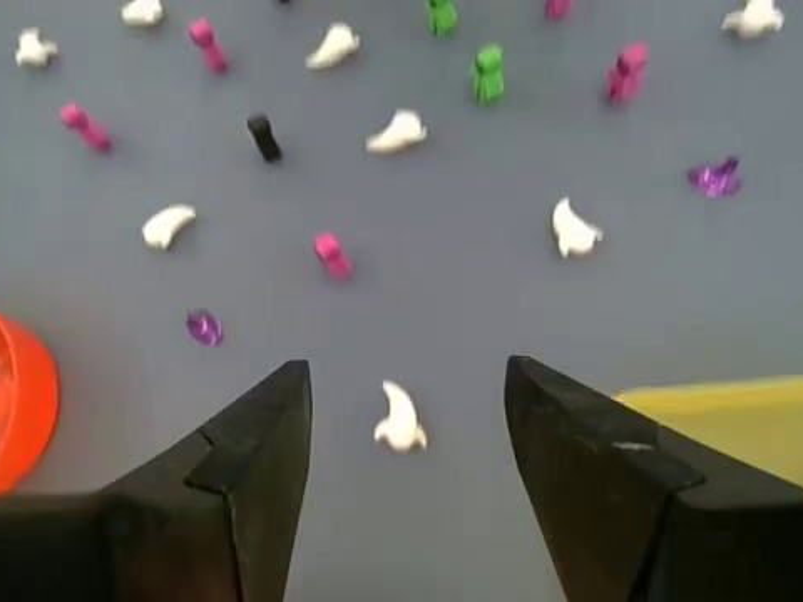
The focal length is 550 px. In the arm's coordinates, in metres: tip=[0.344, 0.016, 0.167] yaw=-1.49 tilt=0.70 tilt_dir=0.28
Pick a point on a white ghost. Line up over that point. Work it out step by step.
White ghost: pixel (397, 417)
Where the gripper would land: (433, 446)
Gap right in the picture ~ -0.016 m
Gap up in the picture ~ 0.013 m
Picture right, in the arm's axes = (cos(yaw), sin(yaw)) = (cos(-1.49), sin(-1.49)) = (0.081, -0.997)
Picture up, in the arm's axes = (-sin(yaw), cos(yaw)) = (0.997, 0.081)
Move = gap right * picture right + gap up * picture up = -0.016 * (0.081, -0.997) + 0.013 * (0.997, 0.081) = (0.012, 0.017) m
Target = tip + move = (0.344, 0.016) + (0.012, 0.017) = (0.356, 0.033) m
Length of the move = sqrt(0.012**2 + 0.017**2) = 0.021 m
Lined up before the move (within 0.02 m)? 0.021 >= 0.02, so no
